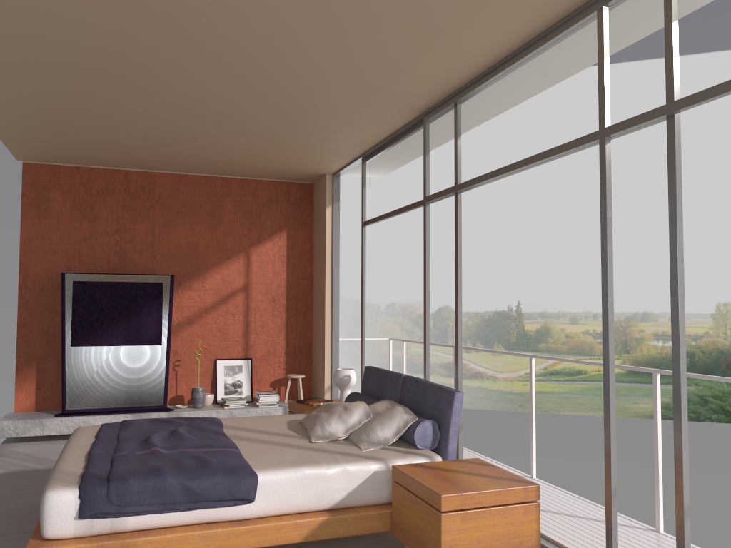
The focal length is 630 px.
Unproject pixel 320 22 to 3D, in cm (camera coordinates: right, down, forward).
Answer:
(-27, -149, 376)

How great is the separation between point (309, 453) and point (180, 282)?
454 cm

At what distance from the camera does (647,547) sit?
3.69m

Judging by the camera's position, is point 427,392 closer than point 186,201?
Yes

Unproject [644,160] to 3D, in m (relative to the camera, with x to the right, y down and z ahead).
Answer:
(9.88, -4.01, 22.44)

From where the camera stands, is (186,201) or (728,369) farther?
(728,369)

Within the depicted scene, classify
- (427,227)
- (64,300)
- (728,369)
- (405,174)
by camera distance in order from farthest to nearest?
(405,174)
(728,369)
(64,300)
(427,227)

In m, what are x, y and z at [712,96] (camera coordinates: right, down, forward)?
(1.49, -0.76, 2.73)

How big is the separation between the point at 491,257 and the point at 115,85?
20.4m

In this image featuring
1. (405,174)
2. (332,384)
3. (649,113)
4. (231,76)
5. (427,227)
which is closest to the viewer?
(649,113)

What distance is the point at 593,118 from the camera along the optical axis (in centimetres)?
2309

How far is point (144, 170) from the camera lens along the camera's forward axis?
7793 mm

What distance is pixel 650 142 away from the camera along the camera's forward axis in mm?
22395

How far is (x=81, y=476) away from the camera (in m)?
3.35

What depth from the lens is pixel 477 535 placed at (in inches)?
122

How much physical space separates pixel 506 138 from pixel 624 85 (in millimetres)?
4497

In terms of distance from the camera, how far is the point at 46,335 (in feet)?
24.1

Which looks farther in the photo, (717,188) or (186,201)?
(717,188)

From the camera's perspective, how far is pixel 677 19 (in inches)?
118

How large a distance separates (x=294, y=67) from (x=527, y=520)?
3265 mm

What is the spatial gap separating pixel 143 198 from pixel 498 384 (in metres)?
18.4

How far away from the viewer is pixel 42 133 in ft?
20.2

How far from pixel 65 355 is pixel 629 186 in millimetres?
20502
